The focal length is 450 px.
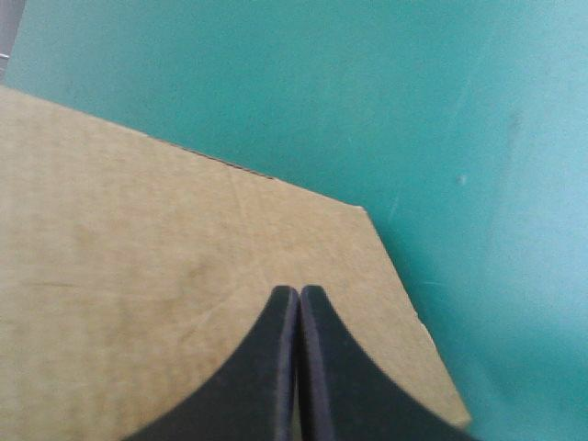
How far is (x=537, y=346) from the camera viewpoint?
0.196 metres

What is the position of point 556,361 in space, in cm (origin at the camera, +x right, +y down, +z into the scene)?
(10.9, 6.7, 19.0)

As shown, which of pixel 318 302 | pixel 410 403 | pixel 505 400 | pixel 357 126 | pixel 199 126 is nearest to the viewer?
pixel 410 403

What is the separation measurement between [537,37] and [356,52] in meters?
0.107

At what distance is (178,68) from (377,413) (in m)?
0.416

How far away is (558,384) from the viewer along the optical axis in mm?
188

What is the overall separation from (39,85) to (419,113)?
599mm

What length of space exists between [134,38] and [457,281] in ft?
1.425

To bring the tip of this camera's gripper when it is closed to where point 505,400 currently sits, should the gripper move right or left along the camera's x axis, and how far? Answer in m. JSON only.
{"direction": "right", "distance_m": 0.091}

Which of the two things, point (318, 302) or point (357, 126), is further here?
point (357, 126)

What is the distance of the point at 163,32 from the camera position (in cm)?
46.5

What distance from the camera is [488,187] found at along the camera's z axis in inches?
8.85

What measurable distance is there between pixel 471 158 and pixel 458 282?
63 mm

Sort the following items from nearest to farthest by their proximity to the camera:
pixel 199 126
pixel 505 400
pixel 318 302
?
pixel 318 302 < pixel 505 400 < pixel 199 126

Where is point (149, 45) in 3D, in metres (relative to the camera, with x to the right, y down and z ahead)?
(-0.150, -0.161, 0.478)

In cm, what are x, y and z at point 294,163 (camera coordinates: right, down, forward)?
(0.1, -2.4, 31.1)

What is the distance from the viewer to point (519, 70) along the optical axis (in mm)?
228

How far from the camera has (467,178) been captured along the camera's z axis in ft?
0.763

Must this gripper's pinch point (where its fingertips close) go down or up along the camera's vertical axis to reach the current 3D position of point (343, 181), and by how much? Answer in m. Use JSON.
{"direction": "up", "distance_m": 0.043}

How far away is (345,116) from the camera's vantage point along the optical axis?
29.2 centimetres

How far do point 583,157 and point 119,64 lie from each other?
1.522ft

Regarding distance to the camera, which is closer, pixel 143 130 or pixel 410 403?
pixel 410 403

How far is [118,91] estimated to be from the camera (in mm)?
498

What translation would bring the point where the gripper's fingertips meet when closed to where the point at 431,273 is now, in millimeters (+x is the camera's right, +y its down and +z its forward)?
(69, 6, 110)

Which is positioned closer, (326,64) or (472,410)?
(472,410)

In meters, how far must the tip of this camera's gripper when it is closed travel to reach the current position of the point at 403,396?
0.053

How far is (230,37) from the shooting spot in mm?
392
